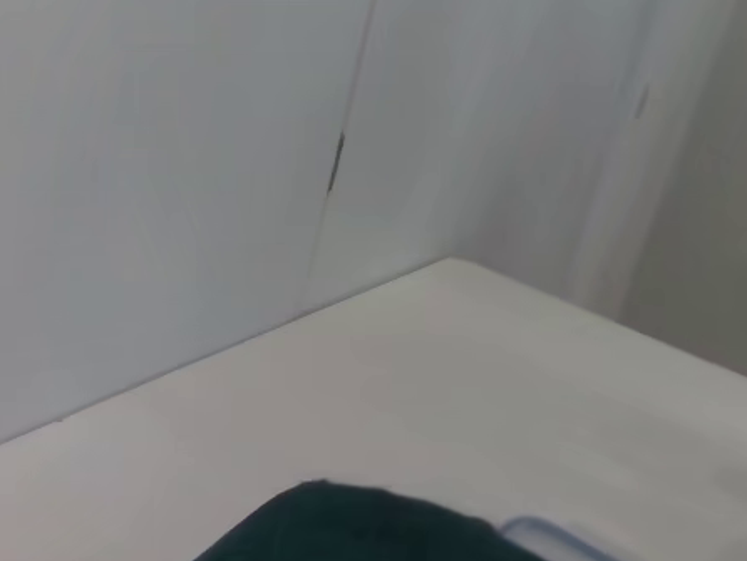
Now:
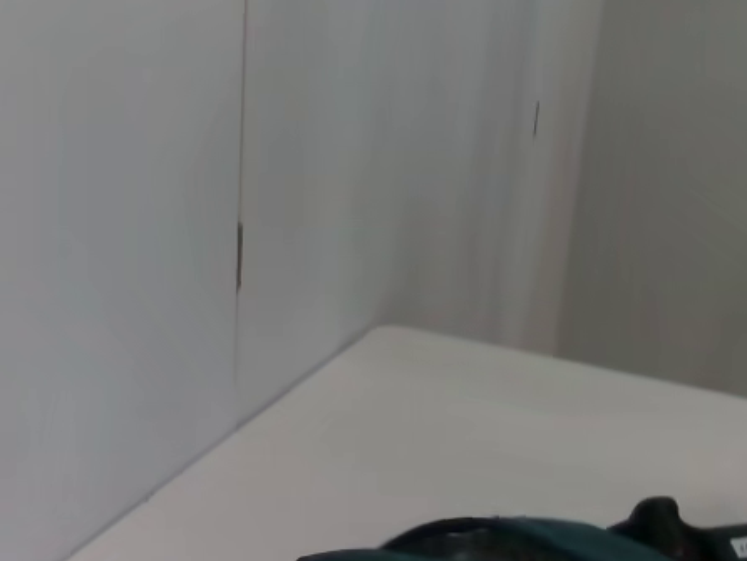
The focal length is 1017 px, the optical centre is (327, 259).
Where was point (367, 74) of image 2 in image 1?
[489, 14]
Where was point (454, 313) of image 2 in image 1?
[522, 265]
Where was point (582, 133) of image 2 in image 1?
[688, 118]
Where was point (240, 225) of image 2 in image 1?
[342, 131]
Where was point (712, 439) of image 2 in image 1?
[743, 425]
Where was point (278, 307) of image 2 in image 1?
[360, 217]
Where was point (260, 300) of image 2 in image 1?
[345, 206]
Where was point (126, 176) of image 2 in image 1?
[251, 62]
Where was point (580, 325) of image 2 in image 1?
[643, 308]
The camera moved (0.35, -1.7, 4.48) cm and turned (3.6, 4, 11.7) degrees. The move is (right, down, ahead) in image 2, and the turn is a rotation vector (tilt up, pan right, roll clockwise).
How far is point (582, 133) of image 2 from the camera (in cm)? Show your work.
Match in image 1: (688, 118)
Lens distortion: small
With the camera's turn undone = (688, 118) rotated by (-3.6, -4, -11.7) degrees = (579, 124)
Parallax in y = 124 - 133 = -9 px, too small to triangulate
Estimated depth ~ 162.7 cm
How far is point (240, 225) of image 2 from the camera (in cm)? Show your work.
Match in image 1: (342, 131)
Lens distortion: small
With the camera's turn undone = (342, 131) rotated by (-3.6, -4, -11.7) degrees = (252, 202)
Parallax in y = 202 - 225 = -23 px
Pixels from centre = 202 - 259 = -57 px
Depth = (focal length * move down - pixels from centre * move ahead) / parallax = (1017 * (-1.7) - (-57) * 4.48) / (-23) = (-1728.9 - (-255.36)) / (-23) = -1473.54 / (-23) = 64.1 cm
